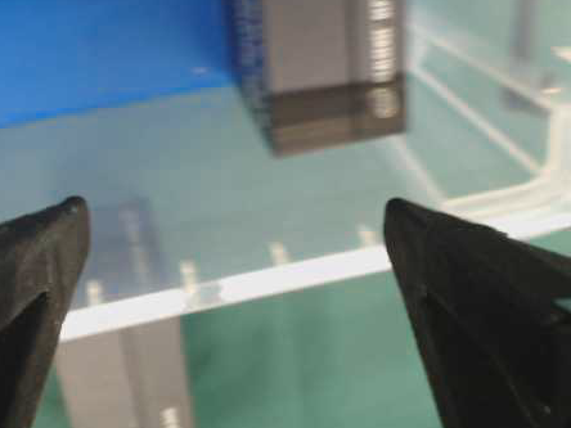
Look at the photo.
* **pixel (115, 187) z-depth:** 318 millimetres
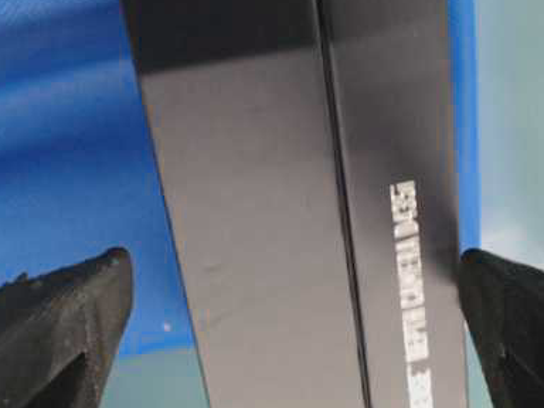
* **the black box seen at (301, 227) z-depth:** 162 millimetres
